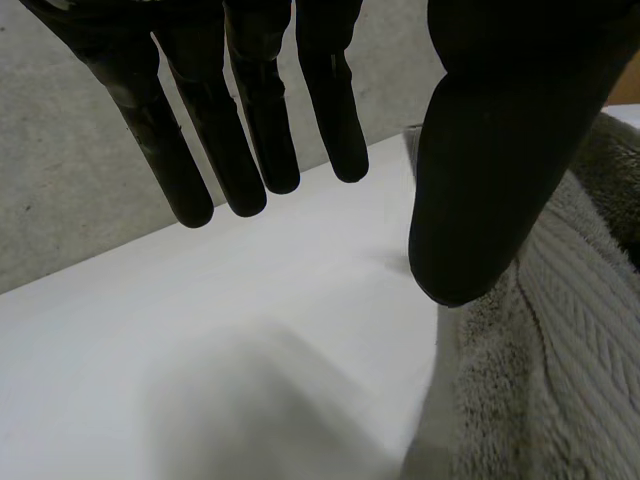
The surface at (121, 431) vs the surface at (64, 162): is the first one nearer the camera? Yes or no? yes
Quick one: depth of the surface at (187, 343) (centimetres)? Round it. Just the number. 31
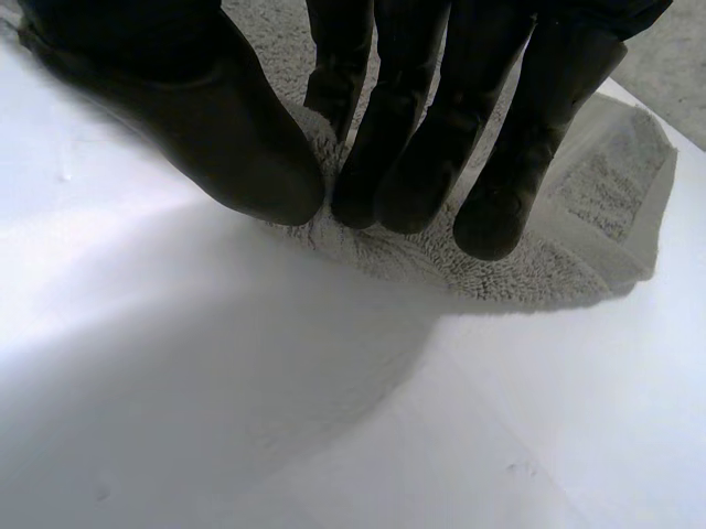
The surface at (389, 460) vs the surface at (514, 312): is the first one nearer the camera? Yes or no? yes
Quick one: depth of the surface at (135, 508) (centimetres)? Round it. Just the number. 10
